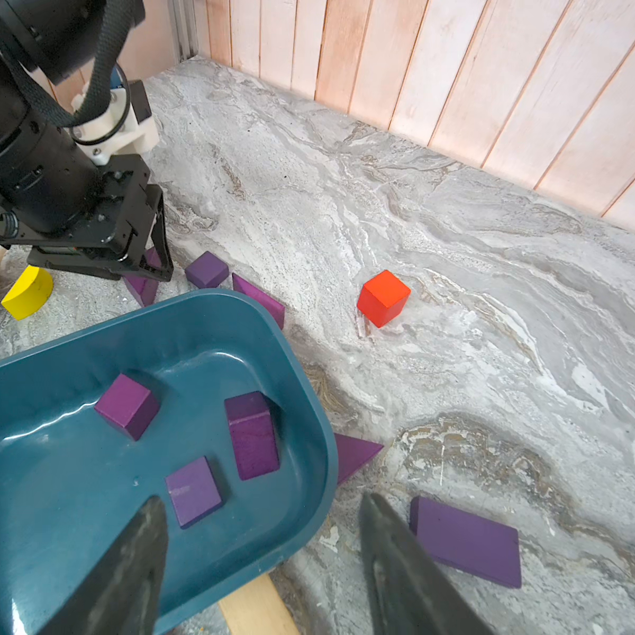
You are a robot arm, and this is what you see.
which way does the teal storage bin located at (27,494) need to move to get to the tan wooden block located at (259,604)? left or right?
Right
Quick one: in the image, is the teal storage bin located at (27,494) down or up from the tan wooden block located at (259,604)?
Up
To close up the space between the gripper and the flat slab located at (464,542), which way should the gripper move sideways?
Right
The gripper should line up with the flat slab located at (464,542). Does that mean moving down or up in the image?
Down
